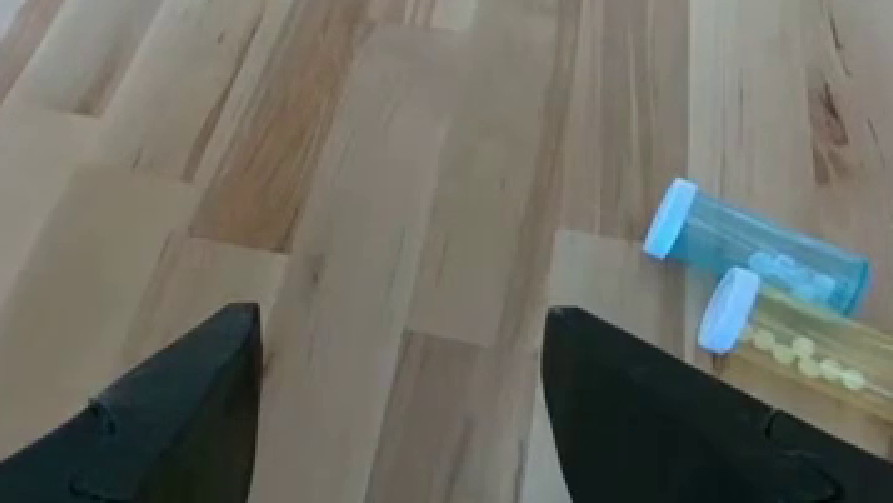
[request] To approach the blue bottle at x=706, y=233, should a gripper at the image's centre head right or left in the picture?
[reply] right
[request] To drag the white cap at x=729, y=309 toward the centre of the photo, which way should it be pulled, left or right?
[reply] left
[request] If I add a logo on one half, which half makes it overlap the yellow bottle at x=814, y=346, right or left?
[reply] right
